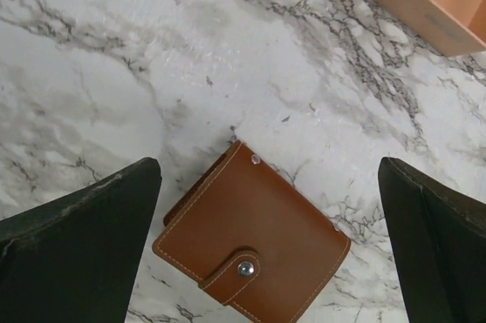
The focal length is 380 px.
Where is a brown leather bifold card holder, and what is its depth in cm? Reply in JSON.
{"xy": [248, 239], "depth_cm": 23.1}
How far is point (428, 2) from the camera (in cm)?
23.1
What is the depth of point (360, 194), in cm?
26.7
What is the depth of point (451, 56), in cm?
27.5
